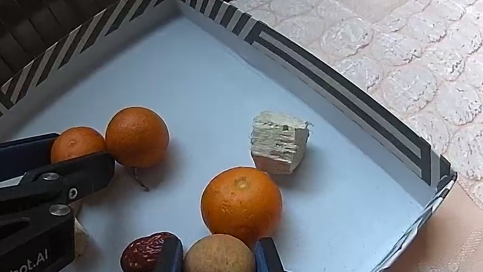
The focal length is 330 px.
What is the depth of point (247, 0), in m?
0.24
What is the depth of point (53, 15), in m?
0.26
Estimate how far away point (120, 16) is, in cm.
21.1
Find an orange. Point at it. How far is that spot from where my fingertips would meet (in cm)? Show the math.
Where the fingertips would meet: at (215, 255), depth ≈ 12.9 cm
Orange: at (240, 202), depth ≈ 12.6 cm
Forward = object depth − fingertip depth = 12.6 − 12.9 = -0.3 cm
Right of the fingertips ≈ 1.0 cm
Down from the fingertips ≈ -2.2 cm
Distance = √(forward² + right² + down²) = √((-0.3)² + 1.0² + (-2.2)²) = 2.4 cm
